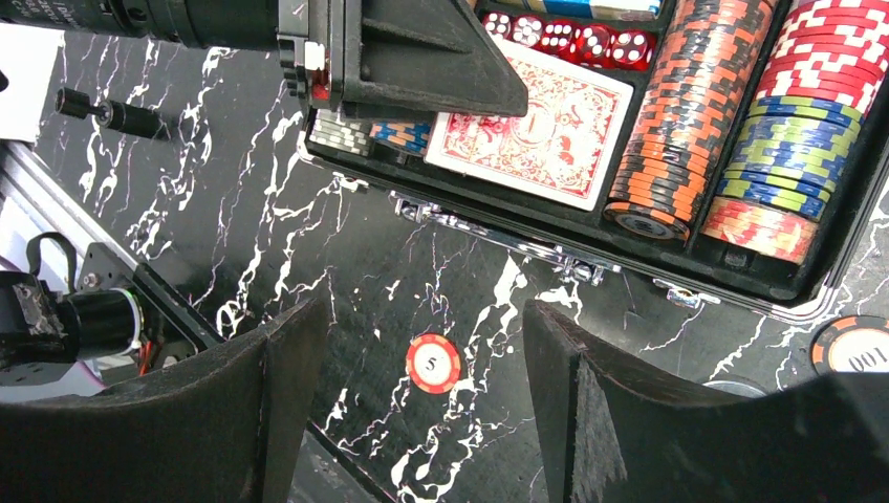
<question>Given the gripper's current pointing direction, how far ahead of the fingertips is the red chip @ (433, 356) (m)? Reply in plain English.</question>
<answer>0.061 meters ahead.</answer>
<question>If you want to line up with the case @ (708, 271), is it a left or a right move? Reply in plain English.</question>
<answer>Easy: right.</answer>
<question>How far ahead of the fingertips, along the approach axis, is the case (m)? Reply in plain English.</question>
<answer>It's 0.036 meters.</answer>
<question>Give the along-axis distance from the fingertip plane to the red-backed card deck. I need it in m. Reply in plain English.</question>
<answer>0.113 meters in the pointing direction.</answer>
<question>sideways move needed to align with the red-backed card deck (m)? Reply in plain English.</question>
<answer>Something like 0.060 meters right.</answer>
